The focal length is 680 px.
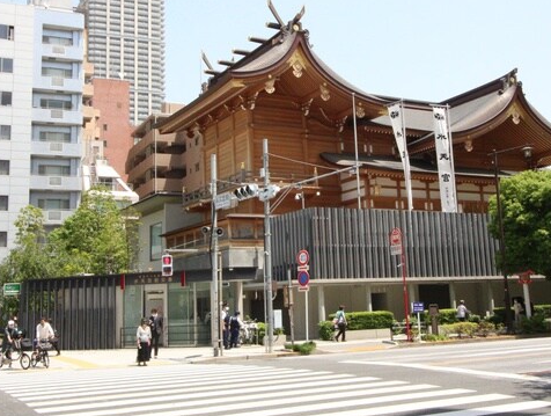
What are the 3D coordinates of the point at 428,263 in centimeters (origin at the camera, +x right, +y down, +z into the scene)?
(840, 303, 3698)

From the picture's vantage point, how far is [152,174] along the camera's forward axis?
7171cm

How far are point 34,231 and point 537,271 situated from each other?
32.2m

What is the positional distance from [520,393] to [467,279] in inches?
1049

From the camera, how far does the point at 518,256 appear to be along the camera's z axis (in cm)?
3453

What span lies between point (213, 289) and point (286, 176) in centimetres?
1597

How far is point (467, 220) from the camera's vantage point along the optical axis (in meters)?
39.1

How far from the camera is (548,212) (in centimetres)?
3353

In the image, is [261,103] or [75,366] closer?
[75,366]

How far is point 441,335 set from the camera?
29.9m

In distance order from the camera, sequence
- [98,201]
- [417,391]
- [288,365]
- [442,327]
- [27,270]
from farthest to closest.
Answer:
[98,201] > [27,270] > [442,327] > [288,365] > [417,391]

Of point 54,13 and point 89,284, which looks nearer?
point 89,284

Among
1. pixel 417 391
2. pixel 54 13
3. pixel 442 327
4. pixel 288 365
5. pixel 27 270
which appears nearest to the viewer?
pixel 417 391

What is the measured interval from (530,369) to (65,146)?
54586mm

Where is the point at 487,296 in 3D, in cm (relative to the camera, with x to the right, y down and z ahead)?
(1245, 515, 3955)

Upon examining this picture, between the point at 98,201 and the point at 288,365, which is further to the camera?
the point at 98,201

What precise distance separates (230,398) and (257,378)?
3772 millimetres

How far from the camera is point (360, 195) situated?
4119cm

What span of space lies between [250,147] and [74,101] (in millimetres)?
30733

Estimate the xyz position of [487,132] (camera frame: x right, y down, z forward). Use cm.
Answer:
(1487, -527, 4681)

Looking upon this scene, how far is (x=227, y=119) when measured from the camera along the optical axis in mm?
43470

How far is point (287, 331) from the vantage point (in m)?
34.7

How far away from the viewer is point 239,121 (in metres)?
42.1
